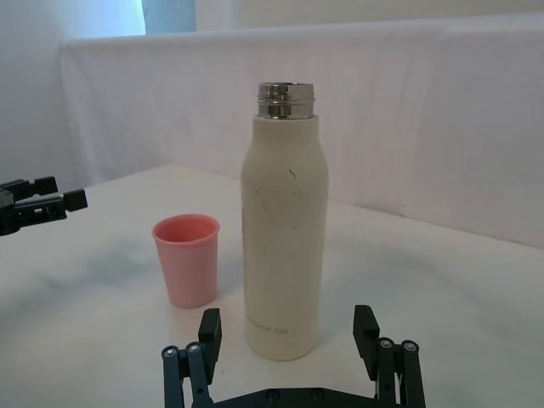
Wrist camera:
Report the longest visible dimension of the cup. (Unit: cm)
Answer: around 10.0 centimetres
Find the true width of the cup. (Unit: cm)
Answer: around 5.5 centimetres
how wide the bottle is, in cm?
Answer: around 6.0 centimetres
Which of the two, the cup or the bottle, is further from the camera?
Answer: the cup
